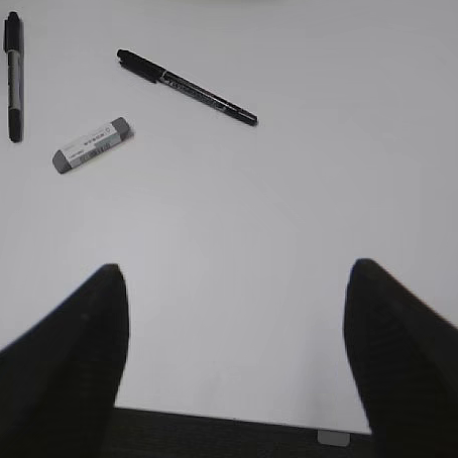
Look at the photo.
Projected onto the approach axis, the distance from the fingertips to the eraser comes to 10.7 inches.
To grasp the eraser, the jaws have to slide left.
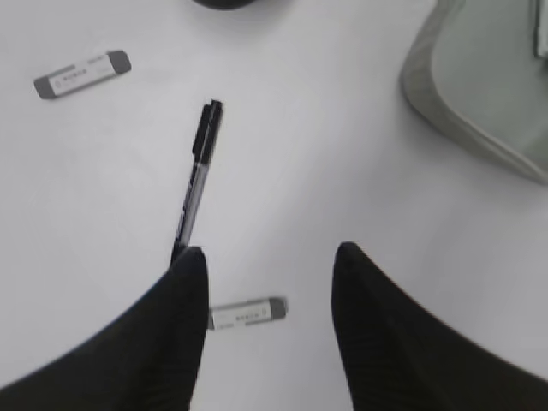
Projected onto the approach axis, the distance from the fingertips to the black marker pen comes to 7.2 inches.
To grasp the black marker pen, the jaws have to slide left.
